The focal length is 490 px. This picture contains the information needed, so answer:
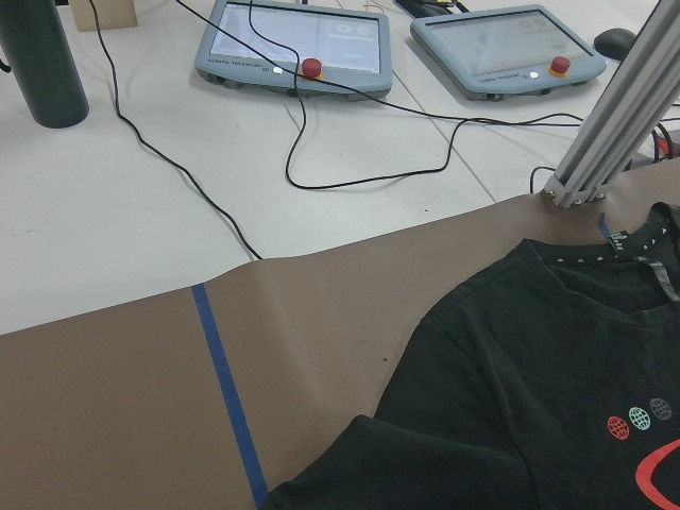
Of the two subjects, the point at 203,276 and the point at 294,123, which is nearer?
the point at 203,276

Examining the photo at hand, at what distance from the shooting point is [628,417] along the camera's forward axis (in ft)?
1.255

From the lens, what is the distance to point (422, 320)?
1.355ft

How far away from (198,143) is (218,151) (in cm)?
3.1

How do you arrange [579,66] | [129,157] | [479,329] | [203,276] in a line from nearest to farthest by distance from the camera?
[479,329]
[203,276]
[129,157]
[579,66]

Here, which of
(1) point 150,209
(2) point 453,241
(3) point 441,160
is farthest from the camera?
(3) point 441,160

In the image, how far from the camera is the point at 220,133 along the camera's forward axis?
2.250 feet

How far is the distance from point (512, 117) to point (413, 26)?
249mm

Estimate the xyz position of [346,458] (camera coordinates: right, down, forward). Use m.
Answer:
(0.004, 0.133, 0.327)

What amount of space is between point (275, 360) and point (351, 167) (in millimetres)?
366

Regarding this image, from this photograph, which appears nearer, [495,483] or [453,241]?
[495,483]

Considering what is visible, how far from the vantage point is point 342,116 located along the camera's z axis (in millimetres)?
741

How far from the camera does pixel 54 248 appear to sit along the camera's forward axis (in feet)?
1.767

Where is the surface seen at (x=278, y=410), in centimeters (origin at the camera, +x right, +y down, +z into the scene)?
(-4.5, 11.1, 35.8)

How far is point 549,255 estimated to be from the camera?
474mm

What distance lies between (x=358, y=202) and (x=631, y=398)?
372mm

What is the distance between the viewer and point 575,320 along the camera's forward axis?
431mm

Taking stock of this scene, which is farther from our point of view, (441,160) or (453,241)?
(441,160)

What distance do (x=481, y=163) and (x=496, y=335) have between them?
368 mm

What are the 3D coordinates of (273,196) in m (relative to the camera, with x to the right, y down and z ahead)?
(-0.085, -0.079, 0.627)

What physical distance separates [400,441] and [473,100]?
0.631 metres

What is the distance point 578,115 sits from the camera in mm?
814

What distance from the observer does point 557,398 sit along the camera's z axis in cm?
38.4
